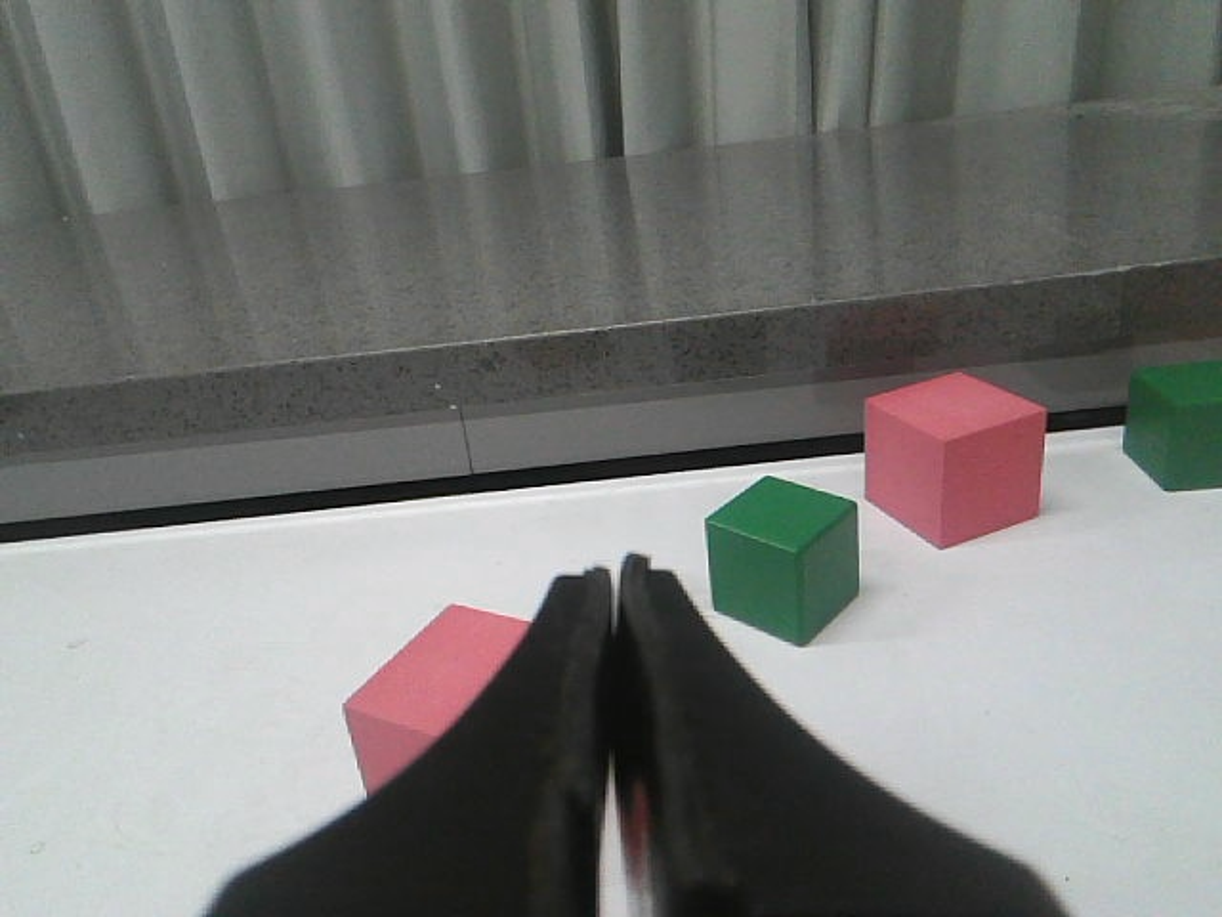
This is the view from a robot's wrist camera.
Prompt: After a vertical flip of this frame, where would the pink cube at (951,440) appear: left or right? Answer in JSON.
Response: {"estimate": "right"}

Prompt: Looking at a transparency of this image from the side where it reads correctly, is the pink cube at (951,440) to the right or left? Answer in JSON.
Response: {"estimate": "right"}

